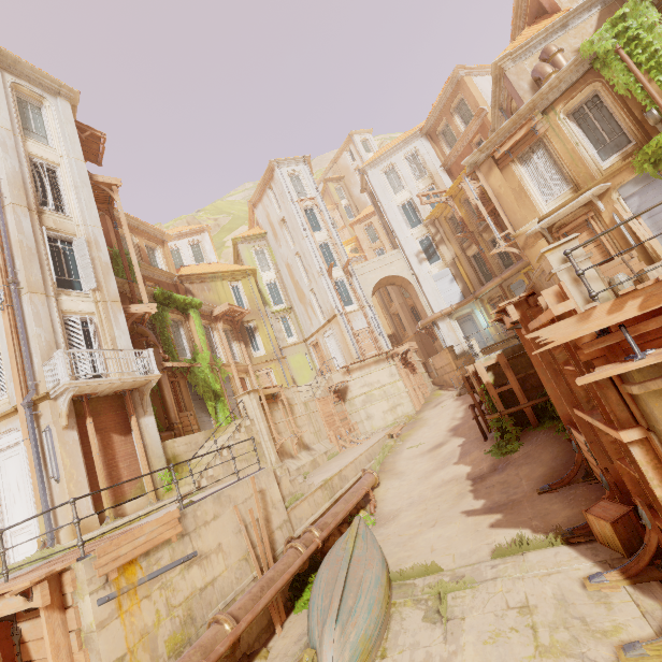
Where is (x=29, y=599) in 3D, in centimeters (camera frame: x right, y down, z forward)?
(-457, 406, 517)

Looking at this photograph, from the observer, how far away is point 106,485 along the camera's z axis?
11717 mm

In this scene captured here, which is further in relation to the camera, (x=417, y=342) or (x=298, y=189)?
(x=417, y=342)

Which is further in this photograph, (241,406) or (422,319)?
(422,319)

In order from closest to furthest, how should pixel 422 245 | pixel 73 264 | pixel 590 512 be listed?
pixel 590 512
pixel 73 264
pixel 422 245

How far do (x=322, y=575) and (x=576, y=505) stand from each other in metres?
5.93

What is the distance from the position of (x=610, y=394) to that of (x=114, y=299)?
1677 centimetres

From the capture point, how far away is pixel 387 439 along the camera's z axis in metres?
20.6

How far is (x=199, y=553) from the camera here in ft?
23.7

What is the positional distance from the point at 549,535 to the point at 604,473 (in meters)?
1.67

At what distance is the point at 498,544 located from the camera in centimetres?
733

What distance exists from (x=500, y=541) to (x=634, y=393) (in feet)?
17.4

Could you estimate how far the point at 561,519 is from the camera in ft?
25.0

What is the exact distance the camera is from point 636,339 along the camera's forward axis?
428cm

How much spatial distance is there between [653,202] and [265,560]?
17.6 meters

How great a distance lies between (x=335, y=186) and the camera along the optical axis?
5847 centimetres

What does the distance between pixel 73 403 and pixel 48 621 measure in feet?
27.7

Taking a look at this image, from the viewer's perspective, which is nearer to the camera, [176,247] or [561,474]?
[561,474]

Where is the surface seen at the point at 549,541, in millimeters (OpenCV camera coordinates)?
(4432, 4255, 6937)

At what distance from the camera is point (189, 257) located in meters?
38.9

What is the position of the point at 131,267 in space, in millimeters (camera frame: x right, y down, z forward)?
(-13078, -4206, 22580)

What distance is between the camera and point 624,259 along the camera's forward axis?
43.7 ft

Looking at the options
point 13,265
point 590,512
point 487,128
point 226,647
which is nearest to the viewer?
point 226,647
